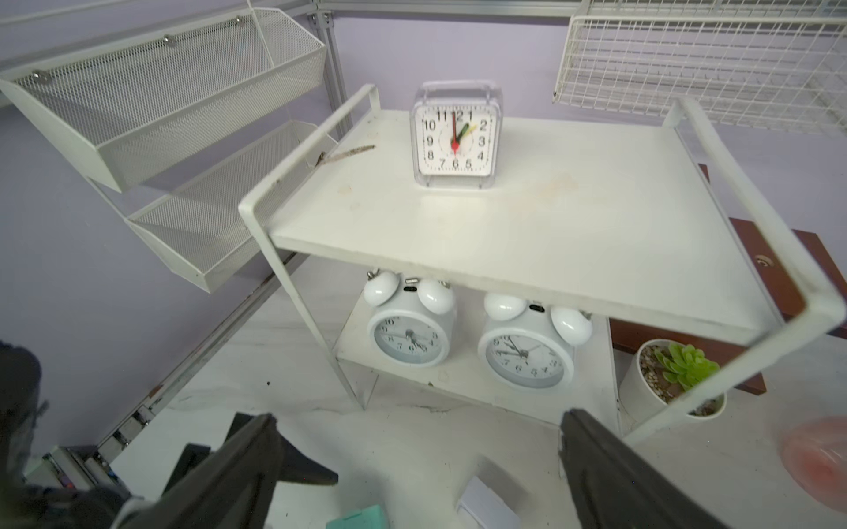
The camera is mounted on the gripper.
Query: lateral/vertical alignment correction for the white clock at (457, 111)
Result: right 2.3 cm and up 8.2 cm
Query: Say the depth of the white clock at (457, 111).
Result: 19.0 cm
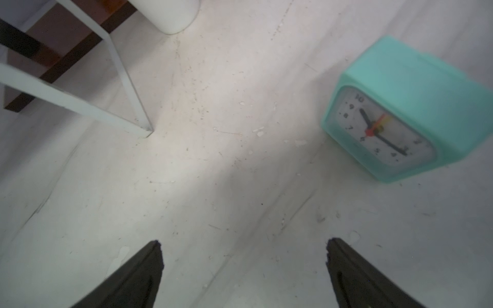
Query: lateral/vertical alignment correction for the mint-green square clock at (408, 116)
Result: right 7.2 cm and up 6.7 cm
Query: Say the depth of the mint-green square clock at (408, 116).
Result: 7.6 cm
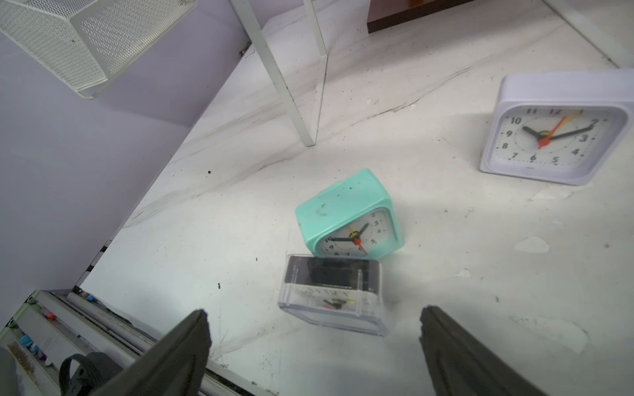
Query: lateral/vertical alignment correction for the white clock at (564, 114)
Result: right 14.4 cm and up 6.9 cm
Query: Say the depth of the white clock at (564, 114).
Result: 12.8 cm
